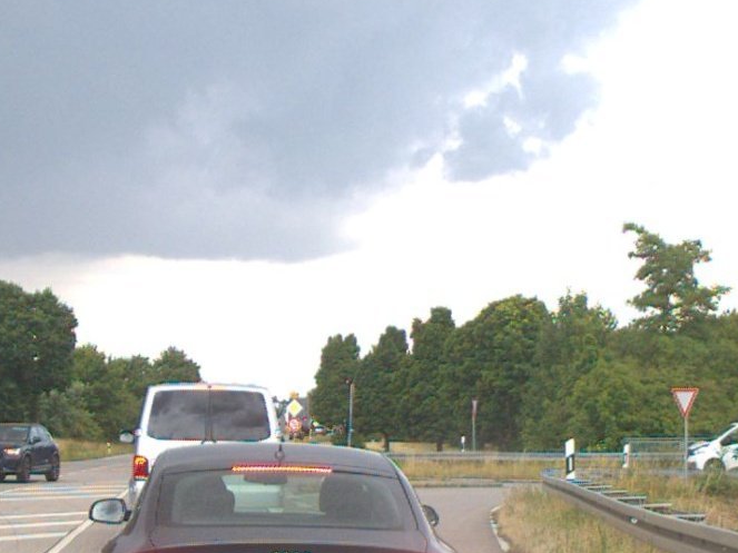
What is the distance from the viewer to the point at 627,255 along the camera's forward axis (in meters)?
79.9

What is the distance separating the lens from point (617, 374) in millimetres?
73209

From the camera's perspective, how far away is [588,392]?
242 feet

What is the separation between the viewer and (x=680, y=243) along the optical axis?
80845 mm
